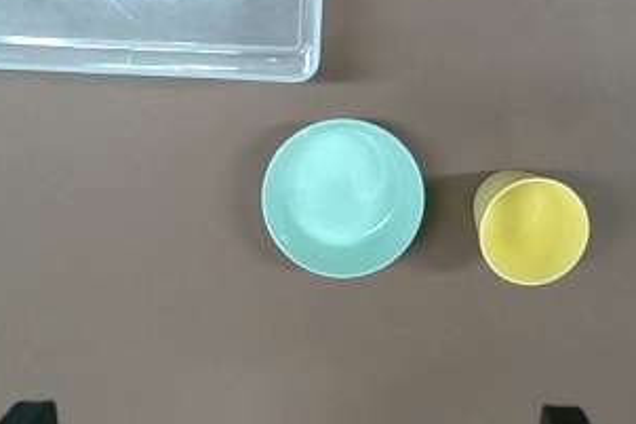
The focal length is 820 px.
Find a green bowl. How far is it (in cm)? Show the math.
Position in the image: (340, 184)
Endpoints: (262, 198), (424, 198)
Size in pixels = 424 − 262 = 162 px
Real size ≈ 12.3 cm
Distance from the camera = focal length × real size / size in pixels = 820 × 12.3 / 162 = 62.3 cm
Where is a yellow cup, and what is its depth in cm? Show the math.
Position in the image: (533, 222)
Endpoints: (477, 228), (588, 228)
Size in pixels = 588 − 477 = 111 px
Real size ≈ 7.7 cm
Distance from the camera = focal length × real size / size in pixels = 820 × 7.7 / 111 = 56.9 cm
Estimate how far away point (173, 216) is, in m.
0.643
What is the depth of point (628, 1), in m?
0.623
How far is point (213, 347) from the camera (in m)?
0.660
